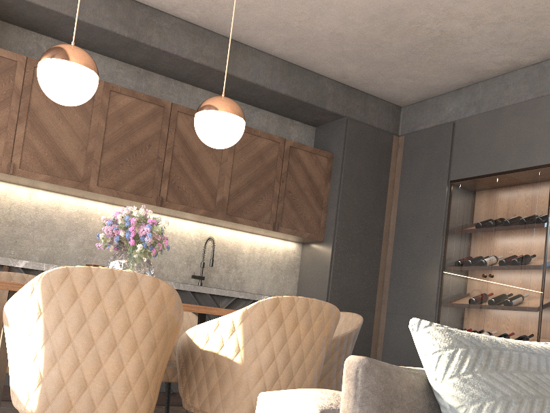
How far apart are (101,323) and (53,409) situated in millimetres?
274

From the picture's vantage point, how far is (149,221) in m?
2.51

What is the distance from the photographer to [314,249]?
585cm

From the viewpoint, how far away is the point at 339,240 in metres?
5.66

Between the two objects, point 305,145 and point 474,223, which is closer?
point 474,223

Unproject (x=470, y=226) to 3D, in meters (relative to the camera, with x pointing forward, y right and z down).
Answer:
(5.23, 1.69, 0.18)

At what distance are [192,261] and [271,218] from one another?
810 millimetres

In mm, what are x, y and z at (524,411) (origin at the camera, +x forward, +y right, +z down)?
(1109, 473, 386)

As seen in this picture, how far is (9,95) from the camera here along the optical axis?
4.36 meters

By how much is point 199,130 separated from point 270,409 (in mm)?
1730

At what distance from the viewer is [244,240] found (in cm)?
569

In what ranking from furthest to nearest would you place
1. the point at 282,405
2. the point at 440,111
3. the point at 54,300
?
1. the point at 440,111
2. the point at 54,300
3. the point at 282,405

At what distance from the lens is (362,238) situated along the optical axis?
5.82 meters

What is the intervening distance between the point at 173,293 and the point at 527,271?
3.70m

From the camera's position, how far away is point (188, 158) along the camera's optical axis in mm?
5075

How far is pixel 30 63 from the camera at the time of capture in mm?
4464

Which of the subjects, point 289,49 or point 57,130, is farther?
point 289,49

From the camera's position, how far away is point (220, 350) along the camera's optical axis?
77.8 inches

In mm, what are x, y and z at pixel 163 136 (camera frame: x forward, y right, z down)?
(4965, -909, -559)

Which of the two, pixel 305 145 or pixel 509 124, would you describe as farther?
pixel 305 145

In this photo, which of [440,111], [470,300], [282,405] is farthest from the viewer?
[440,111]

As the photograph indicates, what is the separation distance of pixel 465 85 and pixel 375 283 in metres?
1.99

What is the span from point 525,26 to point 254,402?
3.73m
